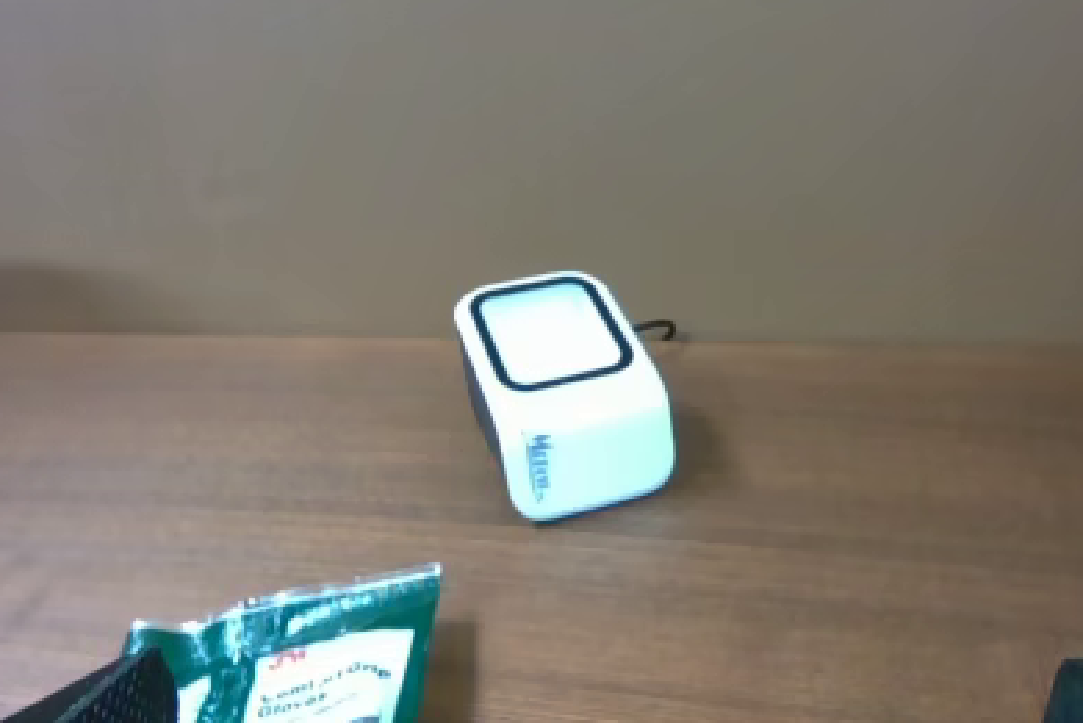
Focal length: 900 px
The scanner @ (558, 394) sits 0.45m from the camera.
The camera's distance to the package @ (289, 718) comes out to 0.31m.
A grasp on the scanner @ (558, 394) requires a jaw opening of about 0.09m.
